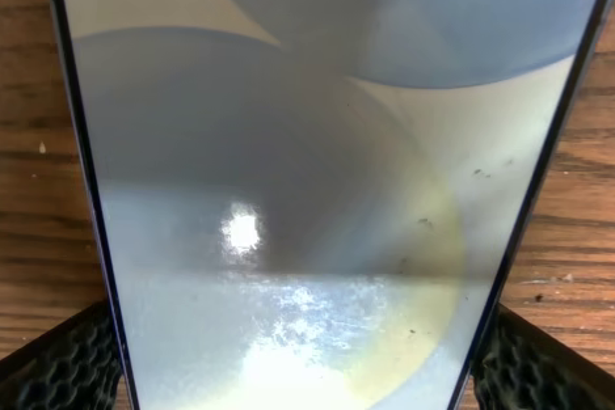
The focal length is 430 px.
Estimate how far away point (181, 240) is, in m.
0.076
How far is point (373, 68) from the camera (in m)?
0.062
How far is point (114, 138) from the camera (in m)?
0.067
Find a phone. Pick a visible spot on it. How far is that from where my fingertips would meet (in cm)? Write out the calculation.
Where the fingertips would meet: pixel (277, 326), depth ≈ 9.5 cm
Phone: pixel (323, 81), depth ≈ 6.3 cm
Forward = object depth - fingertip depth = 6.3 - 9.5 = -3.2 cm
Right of the fingertips ≈ 0.7 cm
Down from the fingertips ≈ -4.7 cm
Straight-line distance = sqrt(forward^2 + right^2 + down^2) = sqrt((-3.2)^2 + 0.7^2 + (-4.7)^2) = 5.7 cm
